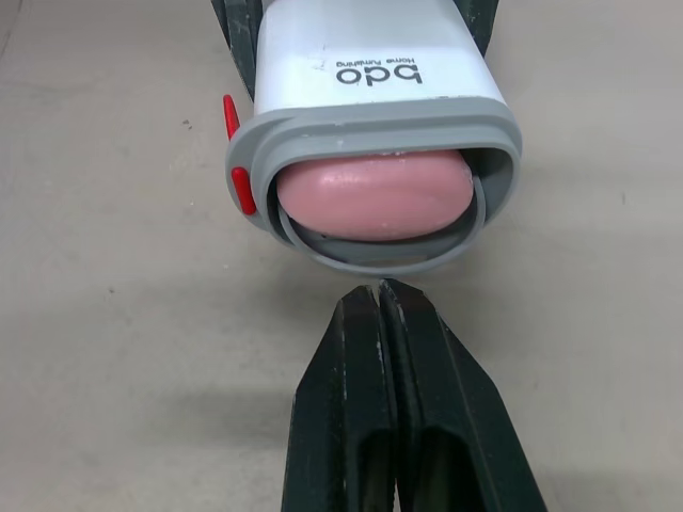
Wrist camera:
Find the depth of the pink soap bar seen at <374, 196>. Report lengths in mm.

Its depth is about 95 millimeters.

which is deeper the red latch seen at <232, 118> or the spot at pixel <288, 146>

That's the red latch seen at <232, 118>.

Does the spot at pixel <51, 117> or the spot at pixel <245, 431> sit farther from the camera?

The spot at pixel <51, 117>, I'd say.

